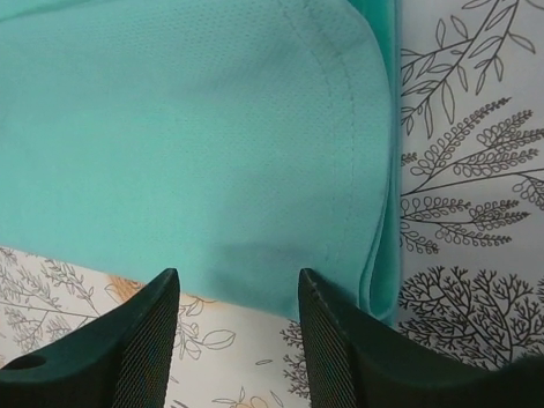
> Looking at this photo, what's the depth of the spot at pixel column 138, row 34? (in millimetres)
149 mm
> distance from camera to the spot at pixel column 325, row 104? (in millimetres)
128 mm
> Which object, the spot at pixel column 222, row 28 or the spot at pixel column 156, row 198, has more distance to the camera?
the spot at pixel column 156, row 198
> Checking: how far is the spot at pixel column 325, row 104 from the spot at pixel column 496, row 4? (in millimetres)
45 mm
> What's the depth to the spot at pixel column 496, row 4? (in millimetres)
106 mm
> Depth estimate for the spot at pixel column 42, row 303, please. (in millimetres)
261 mm
